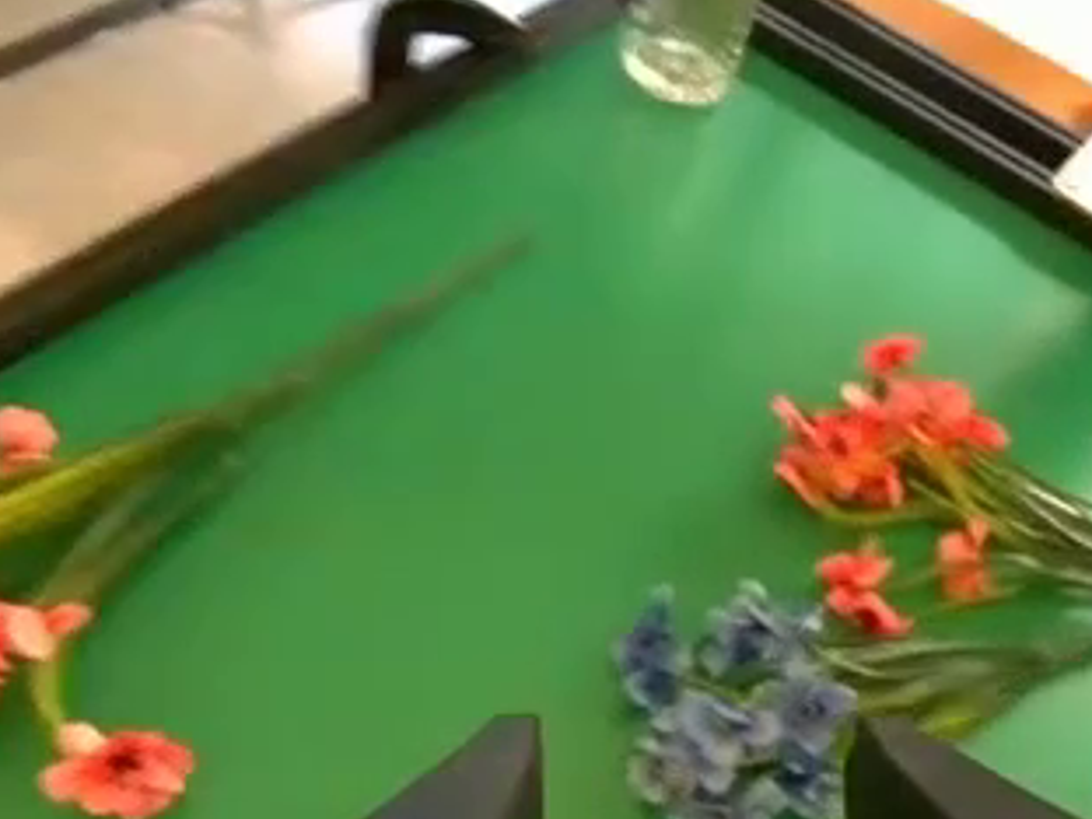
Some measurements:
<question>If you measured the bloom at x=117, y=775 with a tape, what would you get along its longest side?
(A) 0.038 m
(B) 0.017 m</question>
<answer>(A) 0.038 m</answer>
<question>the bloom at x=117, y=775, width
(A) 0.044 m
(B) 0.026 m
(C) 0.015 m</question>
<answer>(B) 0.026 m</answer>
